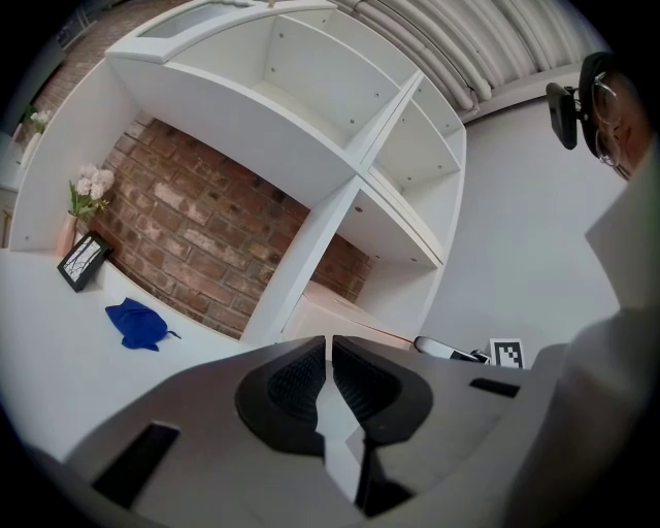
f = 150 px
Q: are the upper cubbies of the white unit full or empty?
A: they look empty
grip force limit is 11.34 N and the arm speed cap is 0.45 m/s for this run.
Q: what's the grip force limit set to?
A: 11.34 N
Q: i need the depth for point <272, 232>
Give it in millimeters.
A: approx. 450mm
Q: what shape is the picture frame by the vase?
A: rectangular
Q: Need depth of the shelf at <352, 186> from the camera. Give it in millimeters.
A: approx. 205mm
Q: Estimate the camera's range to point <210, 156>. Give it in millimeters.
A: approx. 348mm
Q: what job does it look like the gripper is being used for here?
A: it looks like someone is using the gripper to tidy up around a white shelving unit, maybe to pick up the blue cloth.
